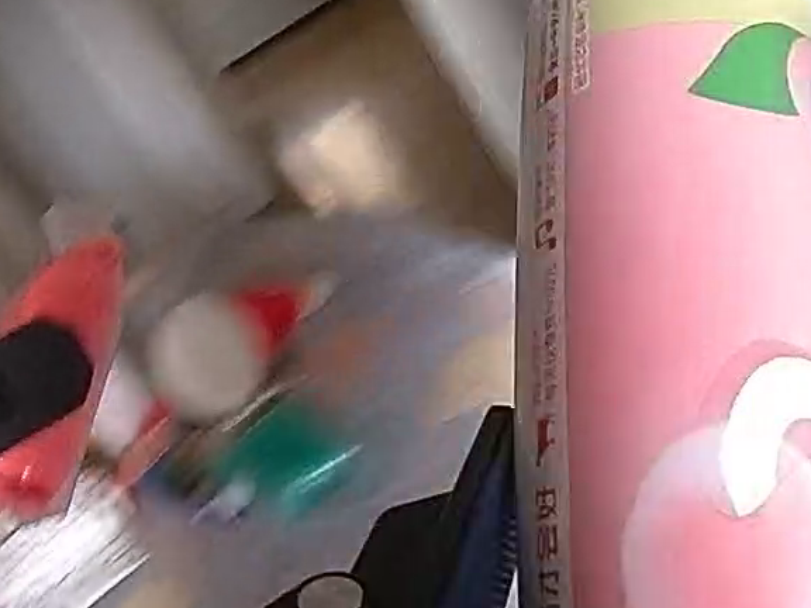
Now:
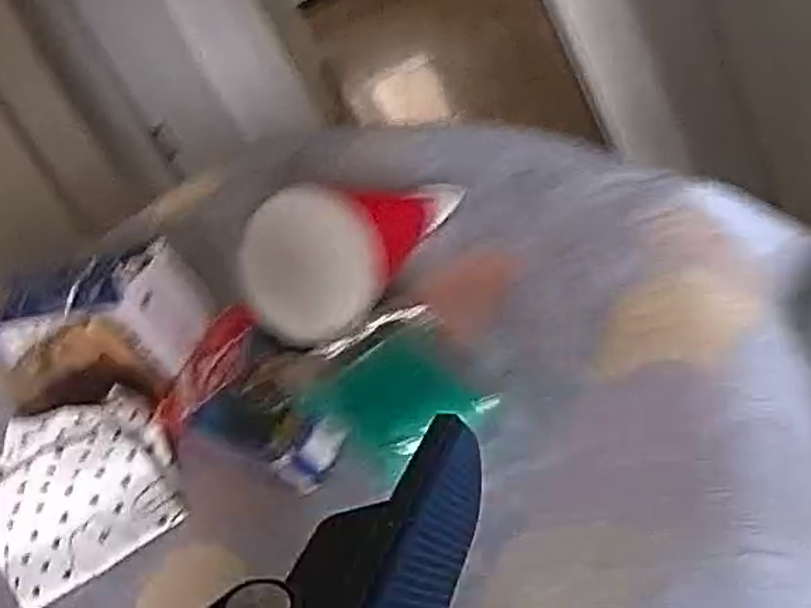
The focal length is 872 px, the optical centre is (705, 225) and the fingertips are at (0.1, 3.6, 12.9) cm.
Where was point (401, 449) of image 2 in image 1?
[293, 491]
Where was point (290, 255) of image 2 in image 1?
[202, 345]
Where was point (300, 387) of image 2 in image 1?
[214, 452]
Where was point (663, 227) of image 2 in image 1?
[477, 298]
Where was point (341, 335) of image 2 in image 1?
[243, 406]
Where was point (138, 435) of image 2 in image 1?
[104, 497]
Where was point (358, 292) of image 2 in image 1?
[253, 371]
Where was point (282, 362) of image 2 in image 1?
[199, 433]
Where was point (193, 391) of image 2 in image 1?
[143, 458]
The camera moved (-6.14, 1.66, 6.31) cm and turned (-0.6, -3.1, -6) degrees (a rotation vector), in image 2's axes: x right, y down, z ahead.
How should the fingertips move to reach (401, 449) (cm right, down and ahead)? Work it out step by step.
Match in image 1: (293, 491)
Lens distortion: too large to triangulate
Depth by eye ≈ 23.6 cm
Right of the camera ≈ -8.8 cm
Down from the camera ≈ 6.5 cm
From the fingertips = (right, down, depth) − fingertips = (-8.8, 6.5, 23.6) − (0.1, 3.6, 12.9) = (-8.9, 2.9, 10.7) cm
Between the fingers? no
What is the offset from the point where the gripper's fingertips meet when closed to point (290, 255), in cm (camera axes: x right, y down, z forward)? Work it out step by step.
Match in image 1: (202, 345)
Lens distortion: too large to triangulate
Depth by eye ≈ 25.7 cm
Right of the camera ≈ -13.3 cm
Down from the camera ≈ 0.9 cm
From the fingertips = (right, down, depth) − fingertips = (-13.3, 0.9, 25.7) − (0.1, 3.6, 12.9) = (-13.4, -2.7, 12.8) cm
Between the fingers? no
